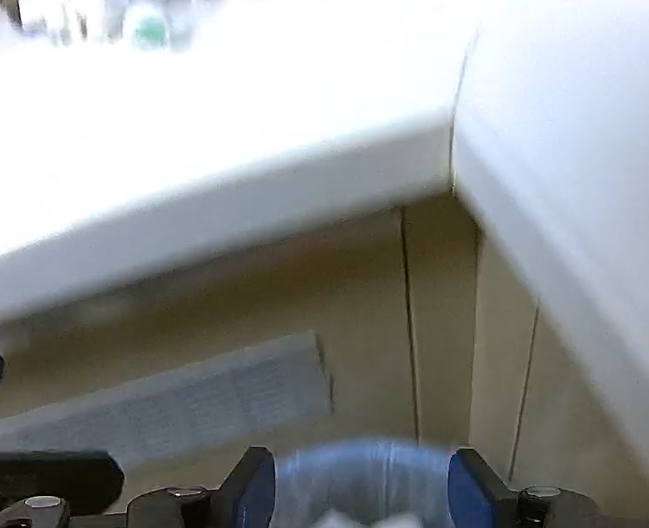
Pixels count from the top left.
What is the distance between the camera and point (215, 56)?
0.375 m
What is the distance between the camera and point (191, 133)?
0.308 m
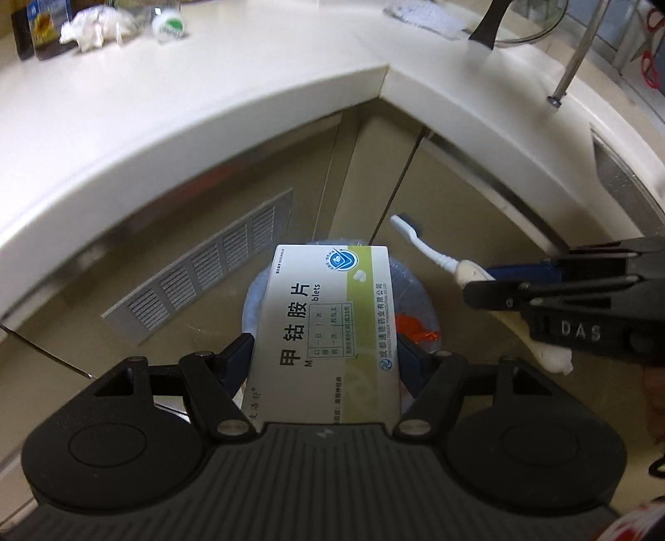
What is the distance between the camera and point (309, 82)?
0.189 m
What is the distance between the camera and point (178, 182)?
0.164 m
